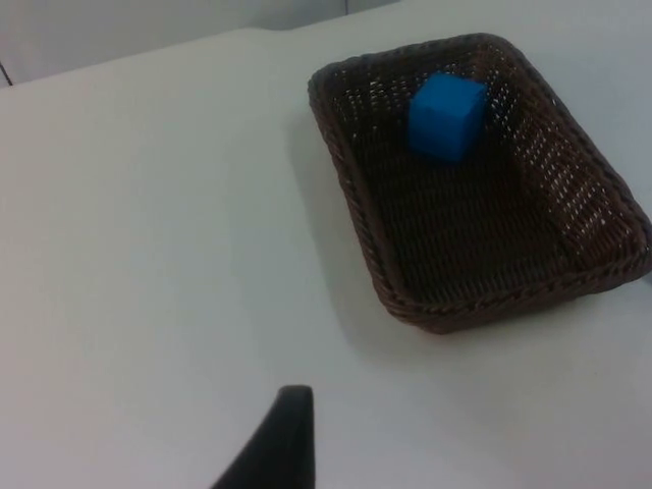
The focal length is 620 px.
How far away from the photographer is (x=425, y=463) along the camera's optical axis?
0.40 meters

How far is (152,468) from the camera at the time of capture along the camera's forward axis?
15.85 inches

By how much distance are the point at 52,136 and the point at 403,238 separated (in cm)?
37.0

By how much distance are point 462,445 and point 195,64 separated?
500mm

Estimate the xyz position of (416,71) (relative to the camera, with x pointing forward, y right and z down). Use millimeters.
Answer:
(581, 80, -170)

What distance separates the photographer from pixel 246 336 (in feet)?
1.52

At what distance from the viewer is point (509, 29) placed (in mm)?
710

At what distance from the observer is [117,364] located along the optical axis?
0.45 meters

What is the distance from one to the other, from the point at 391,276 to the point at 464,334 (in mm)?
82

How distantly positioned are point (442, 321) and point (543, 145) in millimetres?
203

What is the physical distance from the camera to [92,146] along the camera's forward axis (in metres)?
0.61

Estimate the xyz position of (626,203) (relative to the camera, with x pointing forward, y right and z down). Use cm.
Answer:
(43.6, 20.5, -3.6)

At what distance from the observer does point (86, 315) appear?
0.48 meters

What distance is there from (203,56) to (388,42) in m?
0.21

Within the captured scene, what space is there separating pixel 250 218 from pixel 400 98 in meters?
0.19

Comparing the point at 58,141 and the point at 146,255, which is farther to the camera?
the point at 58,141

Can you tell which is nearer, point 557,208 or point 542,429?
point 542,429

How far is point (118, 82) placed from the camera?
67.8 cm

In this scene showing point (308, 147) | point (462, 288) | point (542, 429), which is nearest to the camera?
point (542, 429)

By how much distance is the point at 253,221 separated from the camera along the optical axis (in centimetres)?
53.7

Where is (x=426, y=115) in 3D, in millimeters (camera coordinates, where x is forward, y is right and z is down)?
(525, 81, -118)

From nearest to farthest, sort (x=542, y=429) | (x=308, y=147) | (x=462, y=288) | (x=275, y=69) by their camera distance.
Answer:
(x=542, y=429) → (x=462, y=288) → (x=308, y=147) → (x=275, y=69)

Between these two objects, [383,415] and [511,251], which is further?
[511,251]
